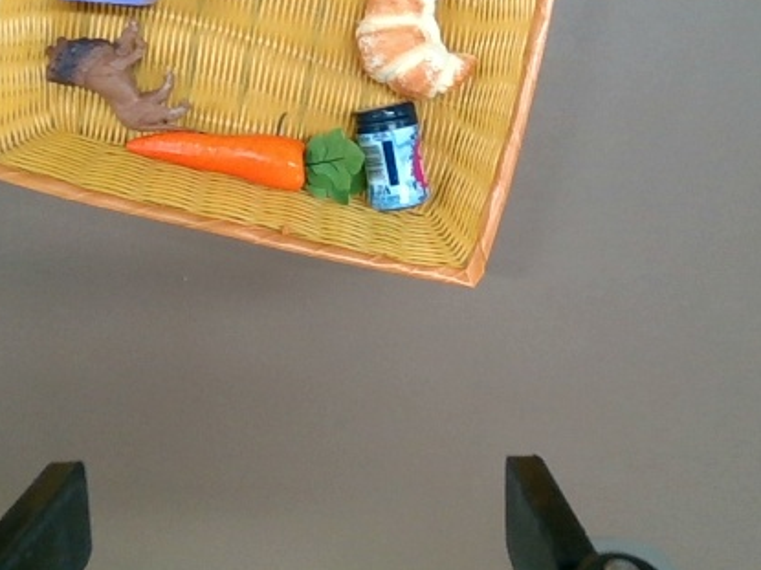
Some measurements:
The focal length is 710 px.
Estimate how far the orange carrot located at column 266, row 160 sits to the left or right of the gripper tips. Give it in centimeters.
left by 4.7 cm

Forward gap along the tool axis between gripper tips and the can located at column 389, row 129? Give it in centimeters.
37.7 cm

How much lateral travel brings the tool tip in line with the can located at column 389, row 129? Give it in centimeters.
right by 4.6 cm

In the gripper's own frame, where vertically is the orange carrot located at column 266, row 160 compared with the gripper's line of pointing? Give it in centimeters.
up by 5.3 cm

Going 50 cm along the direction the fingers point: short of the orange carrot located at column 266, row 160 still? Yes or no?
no

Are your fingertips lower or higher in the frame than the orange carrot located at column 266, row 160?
lower

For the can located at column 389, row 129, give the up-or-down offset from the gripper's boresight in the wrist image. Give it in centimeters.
up by 7.7 cm

